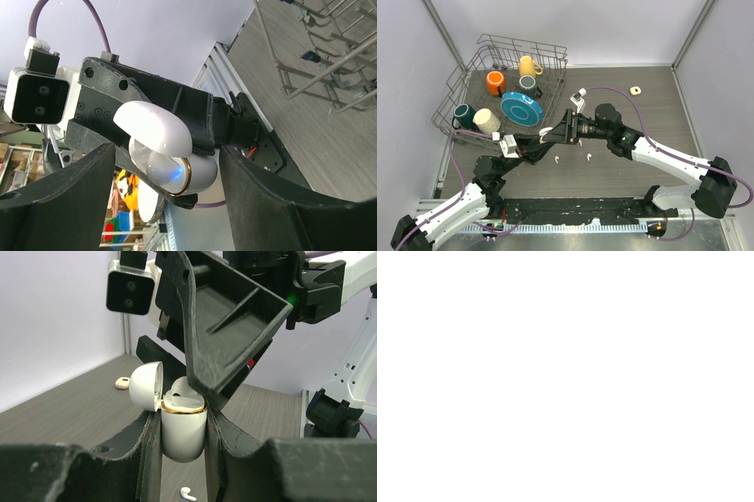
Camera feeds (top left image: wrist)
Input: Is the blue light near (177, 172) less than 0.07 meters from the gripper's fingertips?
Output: Yes
